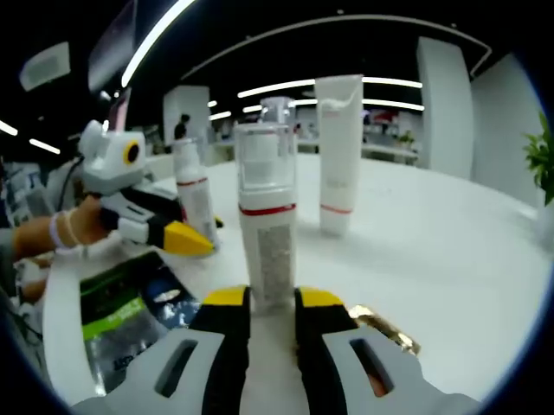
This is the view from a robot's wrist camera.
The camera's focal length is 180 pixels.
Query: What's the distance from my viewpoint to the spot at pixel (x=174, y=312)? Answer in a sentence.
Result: From the viewpoint of this photo, the spot at pixel (x=174, y=312) is 108 millimeters away.
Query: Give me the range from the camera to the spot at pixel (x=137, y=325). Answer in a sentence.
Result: The camera is separated from the spot at pixel (x=137, y=325) by 87 millimeters.
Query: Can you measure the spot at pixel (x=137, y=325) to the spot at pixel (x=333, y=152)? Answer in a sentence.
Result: The straight-line distance between the spot at pixel (x=137, y=325) and the spot at pixel (x=333, y=152) is 241 millimeters.
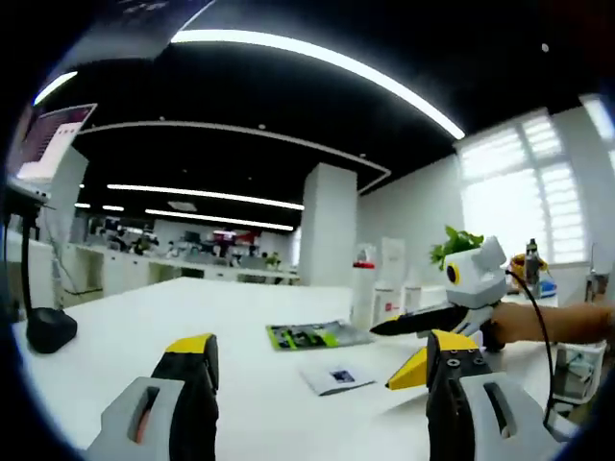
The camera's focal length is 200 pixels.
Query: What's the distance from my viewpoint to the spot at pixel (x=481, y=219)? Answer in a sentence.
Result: From the viewpoint of this photo, the spot at pixel (x=481, y=219) is 1870 millimeters away.
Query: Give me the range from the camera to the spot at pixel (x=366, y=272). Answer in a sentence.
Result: The camera is separated from the spot at pixel (x=366, y=272) by 381 millimeters.
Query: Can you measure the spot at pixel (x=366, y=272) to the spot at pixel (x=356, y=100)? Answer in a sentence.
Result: The straight-line distance between the spot at pixel (x=366, y=272) and the spot at pixel (x=356, y=100) is 2440 millimeters.
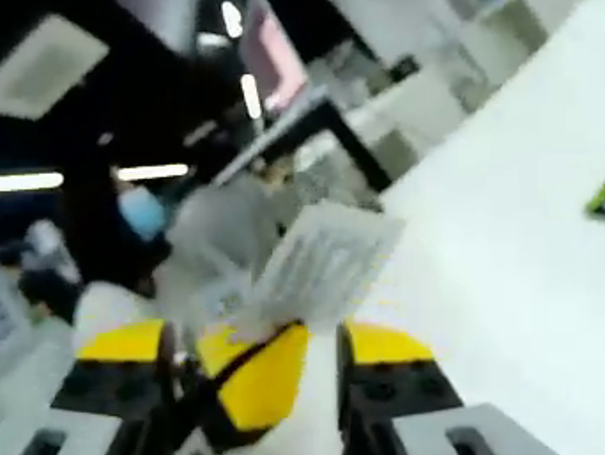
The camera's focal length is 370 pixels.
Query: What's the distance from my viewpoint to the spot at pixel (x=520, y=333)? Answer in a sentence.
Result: From the viewpoint of this photo, the spot at pixel (x=520, y=333) is 155 millimeters away.
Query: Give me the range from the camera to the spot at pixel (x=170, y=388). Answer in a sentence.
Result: The camera is separated from the spot at pixel (x=170, y=388) by 88 millimeters.
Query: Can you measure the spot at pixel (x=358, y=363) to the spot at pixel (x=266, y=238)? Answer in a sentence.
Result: The straight-line distance between the spot at pixel (x=358, y=363) and the spot at pixel (x=266, y=238) is 1544 millimeters.
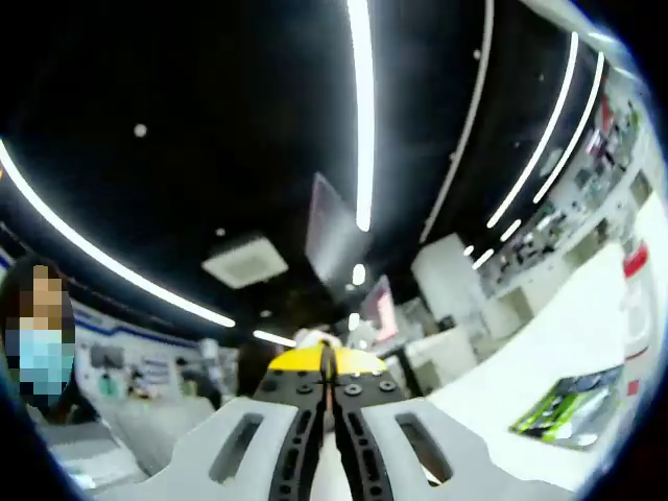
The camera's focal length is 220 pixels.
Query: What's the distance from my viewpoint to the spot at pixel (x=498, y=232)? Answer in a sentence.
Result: From the viewpoint of this photo, the spot at pixel (x=498, y=232) is 4193 millimeters away.
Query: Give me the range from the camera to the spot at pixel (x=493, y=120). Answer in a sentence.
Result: The camera is separated from the spot at pixel (x=493, y=120) by 2162 millimeters.
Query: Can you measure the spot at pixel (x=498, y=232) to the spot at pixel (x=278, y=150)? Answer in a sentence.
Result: The straight-line distance between the spot at pixel (x=498, y=232) and the spot at pixel (x=278, y=150) is 5067 millimeters.
